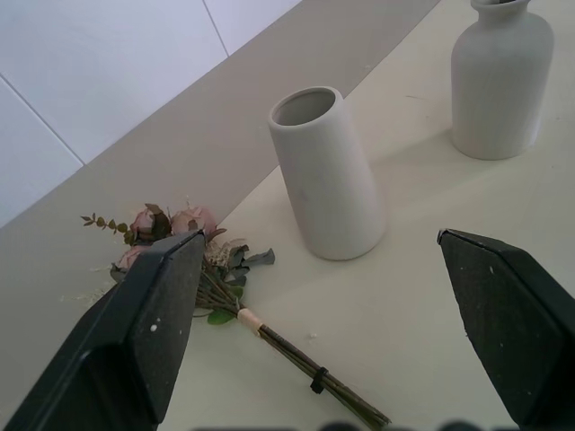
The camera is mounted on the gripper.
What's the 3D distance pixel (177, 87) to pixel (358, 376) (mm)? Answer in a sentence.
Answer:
Measured point to point, pixel (177, 87) and pixel (358, 376) are 693 mm apart.
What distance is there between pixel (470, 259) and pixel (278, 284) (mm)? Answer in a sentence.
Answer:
As the crow flies, pixel (470, 259) to pixel (278, 284) is 255 mm.
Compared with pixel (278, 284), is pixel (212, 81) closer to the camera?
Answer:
no
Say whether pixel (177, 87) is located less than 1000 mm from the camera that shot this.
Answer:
yes
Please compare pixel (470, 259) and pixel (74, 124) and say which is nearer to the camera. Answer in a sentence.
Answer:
Between pixel (470, 259) and pixel (74, 124), the lens is nearest to pixel (470, 259).
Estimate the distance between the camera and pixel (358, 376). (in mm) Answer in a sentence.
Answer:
The camera depth at pixel (358, 376) is 251 mm.
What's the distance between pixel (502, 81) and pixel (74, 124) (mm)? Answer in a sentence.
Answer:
The direct distance between pixel (502, 81) and pixel (74, 124) works out to 651 mm.
